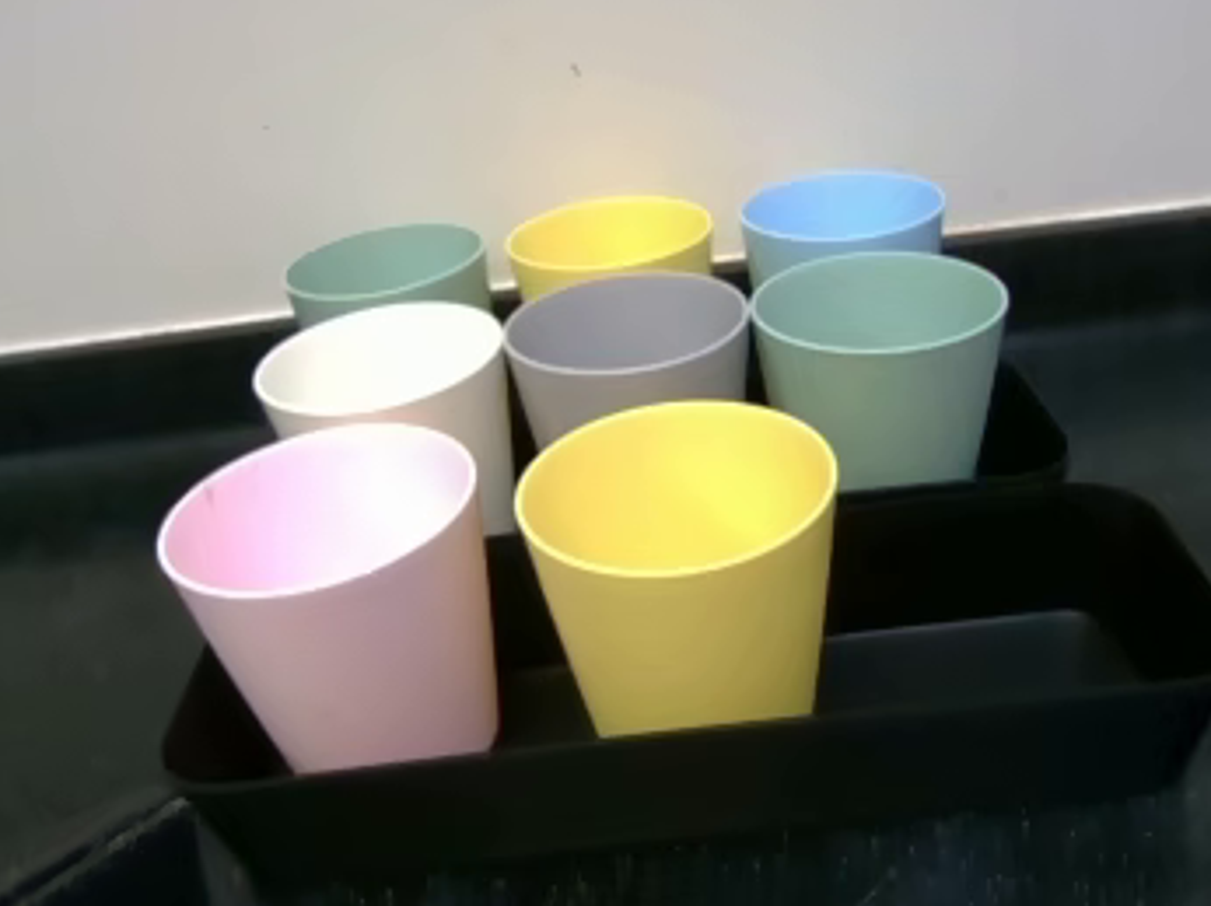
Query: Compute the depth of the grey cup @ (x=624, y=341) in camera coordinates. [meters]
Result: 0.38
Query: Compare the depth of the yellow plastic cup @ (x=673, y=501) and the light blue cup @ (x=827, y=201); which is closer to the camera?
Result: yellow plastic cup
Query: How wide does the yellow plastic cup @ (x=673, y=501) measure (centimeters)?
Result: 7
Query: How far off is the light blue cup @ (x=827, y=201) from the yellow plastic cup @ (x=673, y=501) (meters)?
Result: 0.18
